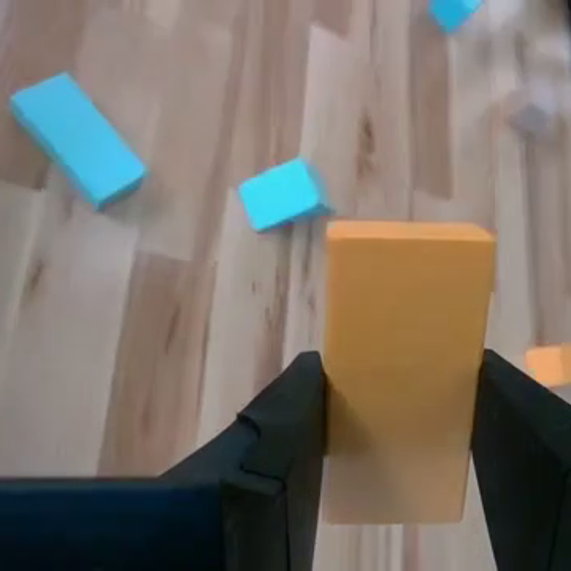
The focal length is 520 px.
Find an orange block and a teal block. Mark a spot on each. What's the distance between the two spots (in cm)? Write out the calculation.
Orange block: pixel (411, 270), depth ≈ 9.1 cm
Teal block: pixel (57, 116), depth ≈ 24.2 cm
Difference in the image plane ≈ 16.9 cm
Depth difference = 24.2 − 9.1 = 15.1 cm
Distance = √(difference in the image plane² + depth difference²) = √(16.9² + 15.1²) = 22.7 cm
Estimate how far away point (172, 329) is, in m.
0.262
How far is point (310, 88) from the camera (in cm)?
34.7
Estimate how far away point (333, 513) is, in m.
0.106
